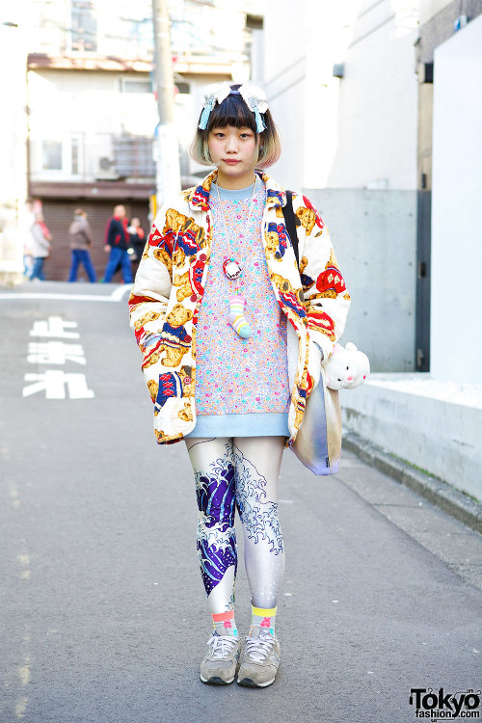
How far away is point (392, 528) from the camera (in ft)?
19.4

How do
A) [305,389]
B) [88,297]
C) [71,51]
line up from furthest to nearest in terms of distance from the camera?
[71,51]
[88,297]
[305,389]

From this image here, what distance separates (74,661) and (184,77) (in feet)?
105

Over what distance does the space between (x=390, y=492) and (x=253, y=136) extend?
386 cm

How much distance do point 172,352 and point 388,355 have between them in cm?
740

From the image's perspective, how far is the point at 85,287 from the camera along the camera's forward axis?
19.7 metres

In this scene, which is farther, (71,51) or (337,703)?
(71,51)

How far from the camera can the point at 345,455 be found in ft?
26.9

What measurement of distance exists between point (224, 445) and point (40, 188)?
30874 millimetres

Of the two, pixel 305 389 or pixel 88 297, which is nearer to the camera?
pixel 305 389

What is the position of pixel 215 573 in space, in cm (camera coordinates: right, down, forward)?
(-9, 71, 353)

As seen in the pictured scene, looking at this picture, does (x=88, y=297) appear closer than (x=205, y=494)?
No

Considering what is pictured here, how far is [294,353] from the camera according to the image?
11.3 feet

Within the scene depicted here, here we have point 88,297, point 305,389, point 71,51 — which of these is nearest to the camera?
point 305,389

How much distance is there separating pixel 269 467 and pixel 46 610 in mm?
1367

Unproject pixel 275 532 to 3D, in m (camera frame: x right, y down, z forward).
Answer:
(0.12, 0.58, 3.55)

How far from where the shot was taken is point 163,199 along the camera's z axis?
17.1 metres

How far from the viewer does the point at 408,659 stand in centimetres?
382

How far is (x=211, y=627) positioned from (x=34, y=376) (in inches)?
293

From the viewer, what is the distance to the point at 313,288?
11.6ft

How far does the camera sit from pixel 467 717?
329 centimetres

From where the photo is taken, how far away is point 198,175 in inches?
911

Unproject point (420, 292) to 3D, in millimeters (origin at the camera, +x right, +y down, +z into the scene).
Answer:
(1812, -695, 10633)
